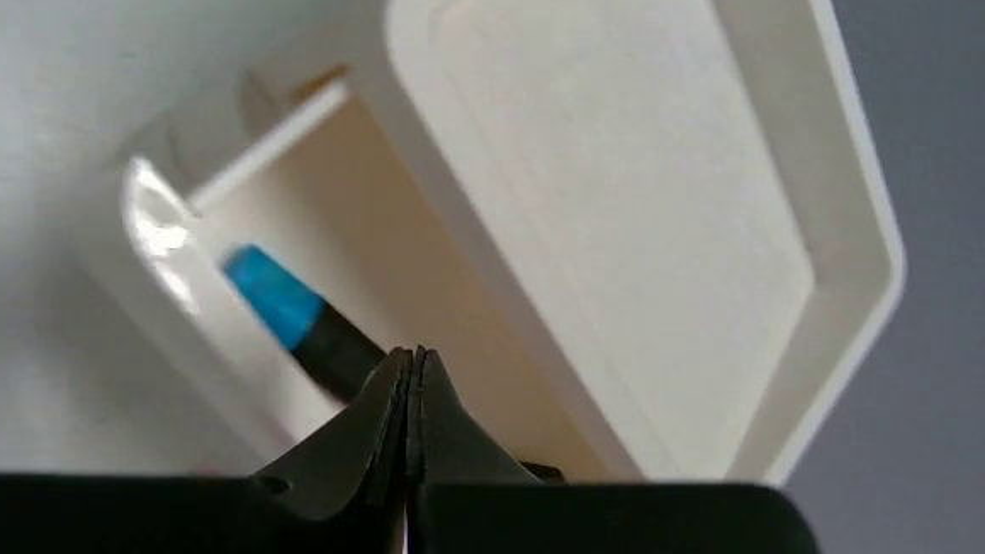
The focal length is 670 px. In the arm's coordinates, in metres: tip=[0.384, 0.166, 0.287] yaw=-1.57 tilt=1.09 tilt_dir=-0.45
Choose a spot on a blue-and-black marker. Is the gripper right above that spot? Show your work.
Blue-and-black marker: pixel (292, 313)
Where the gripper would land: (106, 335)
Offset right in the image ≈ 0.020 m
Offset up in the image ≈ 0.012 m
Image right, in the arm's axes = (cos(yaw), sin(yaw)) = (cos(-1.57), sin(-1.57)) = (0.001, -1.000)
Image up, in the arm's axes = (-sin(yaw), cos(yaw)) = (1.000, 0.001)
Move = offset right × image right + offset up × image up = 0.020 × (0.001, -1.000) + 0.012 × (1.000, 0.001) = (0.012, -0.020) m
New position = tip + move = (0.384, 0.166) + (0.012, -0.020) = (0.396, 0.146) m
Distance to move = √(0.012² + (-0.020)²) = 0.023 m
Lined up (within 0.02 m)? 0.023 ≥ 0.02, so no
